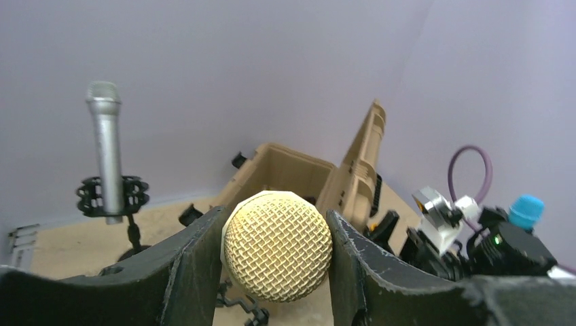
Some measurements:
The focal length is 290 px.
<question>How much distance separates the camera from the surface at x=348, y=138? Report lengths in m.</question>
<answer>around 1.120 m</answer>
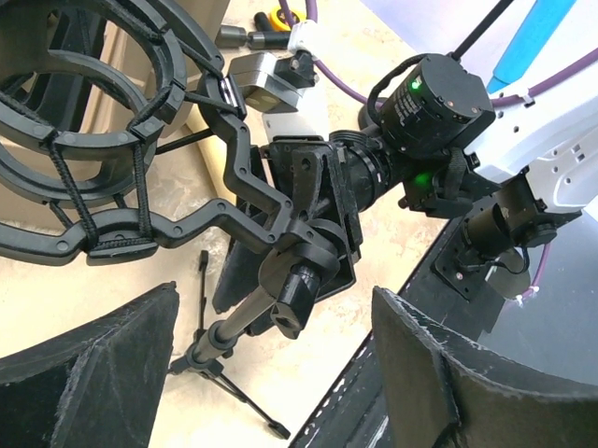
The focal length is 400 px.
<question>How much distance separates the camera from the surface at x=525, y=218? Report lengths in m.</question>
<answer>around 0.458 m</answer>
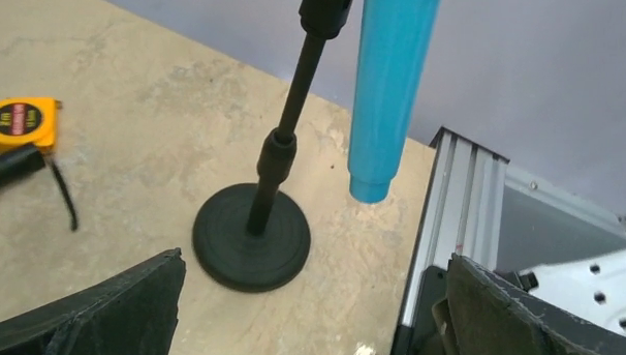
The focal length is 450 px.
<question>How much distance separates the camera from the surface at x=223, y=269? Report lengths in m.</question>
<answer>around 0.386 m</answer>
